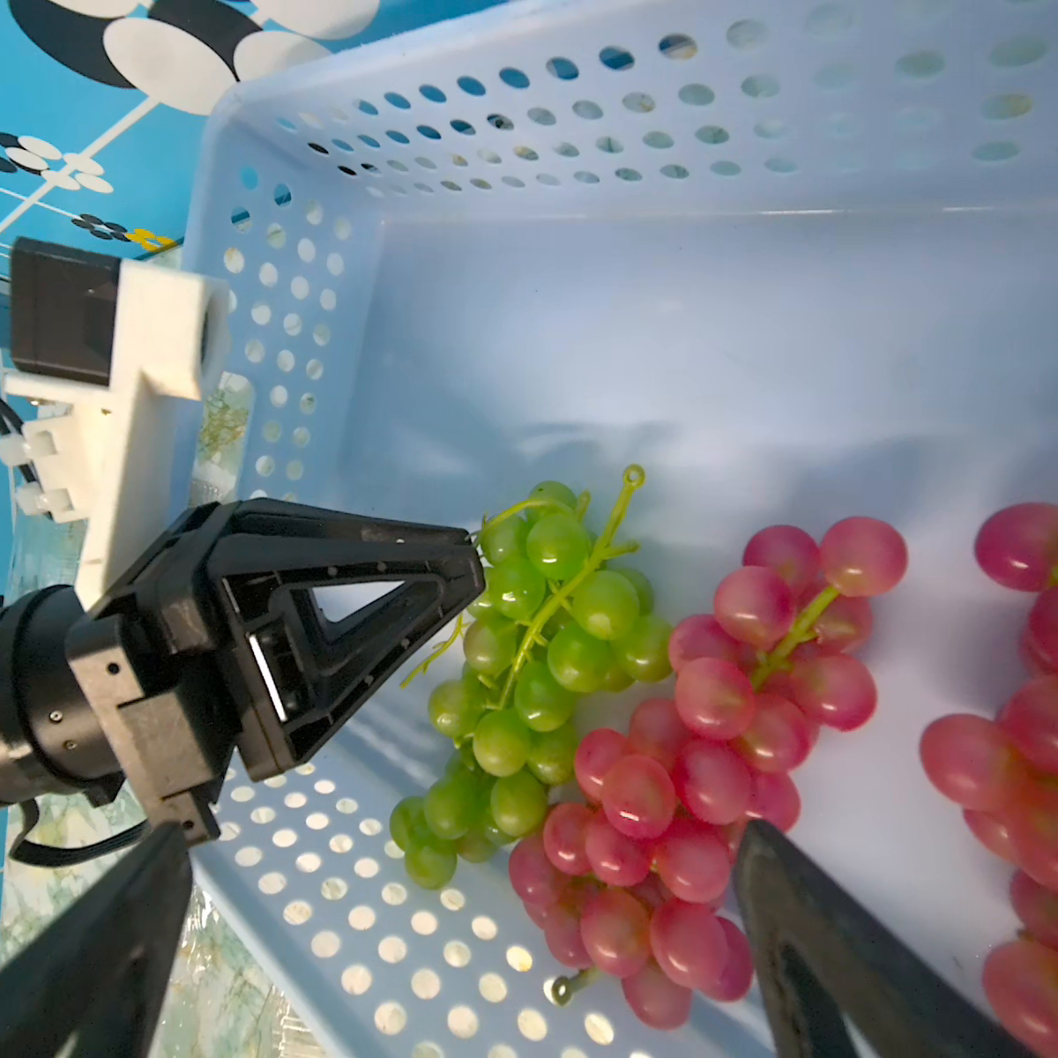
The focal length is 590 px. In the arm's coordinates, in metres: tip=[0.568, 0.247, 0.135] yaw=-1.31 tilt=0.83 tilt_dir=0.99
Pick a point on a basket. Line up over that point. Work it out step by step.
Basket: pixel (839, 258)
Where the gripper would land: (614, 756)
Gap right in the image ~ 0.055 m
Gap up in the image ~ 0.125 m
Image right, in the arm's axes = (cos(yaw), sin(yaw)) = (cos(-1.31), sin(-1.31)) = (0.258, -0.966)
Image up, in the arm's axes = (-sin(yaw), cos(yaw)) = (0.966, 0.258)
Move = gap right * image right + gap up * image up = 0.055 * (0.258, -0.966) + 0.125 * (0.966, 0.258) = (0.135, -0.021) m
Target = tip + move = (0.568, 0.247) + (0.135, -0.021) = (0.703, 0.226) m
Length of the move = sqrt(0.135**2 + (-0.021)**2) = 0.137 m
Lined up already (within 0.02 m)? 0.137 >= 0.02, so no
